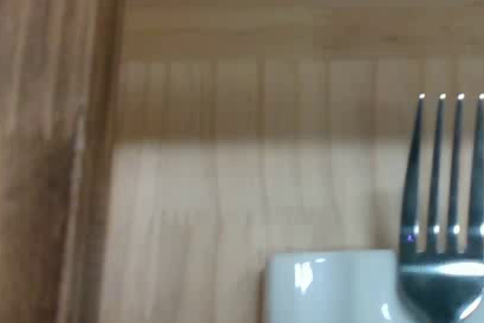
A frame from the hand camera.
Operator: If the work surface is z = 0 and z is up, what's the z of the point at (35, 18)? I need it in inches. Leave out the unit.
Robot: 4.7
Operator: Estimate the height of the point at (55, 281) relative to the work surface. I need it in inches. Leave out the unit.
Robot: 4.7
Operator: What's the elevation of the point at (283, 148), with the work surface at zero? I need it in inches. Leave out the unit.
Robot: 0.0
